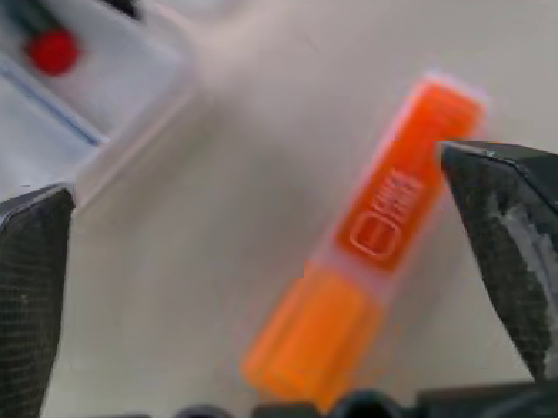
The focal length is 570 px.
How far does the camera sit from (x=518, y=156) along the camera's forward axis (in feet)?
0.28

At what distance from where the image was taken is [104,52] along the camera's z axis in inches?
7.69

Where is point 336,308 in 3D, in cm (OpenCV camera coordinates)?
(1.5, 2.7, 15.8)

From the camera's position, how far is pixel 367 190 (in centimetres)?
17.1

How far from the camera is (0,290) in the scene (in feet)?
0.23

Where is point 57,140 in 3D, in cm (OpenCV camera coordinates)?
(-7.4, -2.3, 18.0)

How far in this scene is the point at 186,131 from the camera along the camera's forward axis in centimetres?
18.9

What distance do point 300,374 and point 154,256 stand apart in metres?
0.06

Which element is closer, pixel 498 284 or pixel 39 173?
pixel 498 284

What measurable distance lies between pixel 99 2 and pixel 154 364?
0.13 metres

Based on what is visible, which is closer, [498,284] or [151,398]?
[498,284]

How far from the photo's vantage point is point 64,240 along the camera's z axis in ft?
0.32

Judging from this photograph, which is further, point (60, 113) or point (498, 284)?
point (60, 113)

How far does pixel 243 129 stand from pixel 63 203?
103 millimetres

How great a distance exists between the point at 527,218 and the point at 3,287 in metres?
0.07

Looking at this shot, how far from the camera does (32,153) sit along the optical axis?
0.581ft

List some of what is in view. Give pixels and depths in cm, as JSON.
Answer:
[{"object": "highlighter", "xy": [376, 243], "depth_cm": 16.5}]

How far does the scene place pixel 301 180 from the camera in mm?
188
